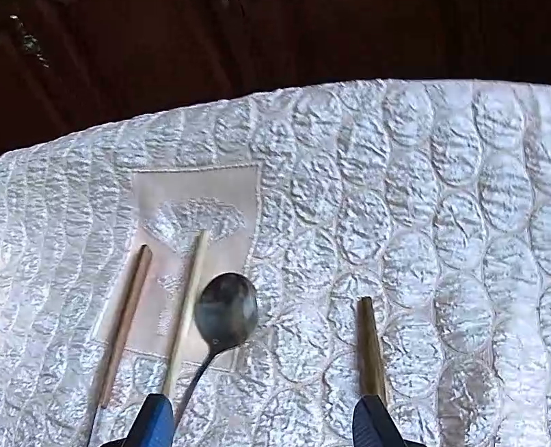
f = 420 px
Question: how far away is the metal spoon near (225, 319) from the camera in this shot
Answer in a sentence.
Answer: The distance from the camera to the metal spoon near (225, 319) is 22.0 centimetres.

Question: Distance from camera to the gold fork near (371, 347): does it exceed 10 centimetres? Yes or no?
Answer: yes

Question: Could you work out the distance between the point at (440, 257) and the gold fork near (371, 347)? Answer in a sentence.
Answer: The gold fork near (371, 347) lies at a distance from the point at (440, 257) of about 6.4 centimetres.

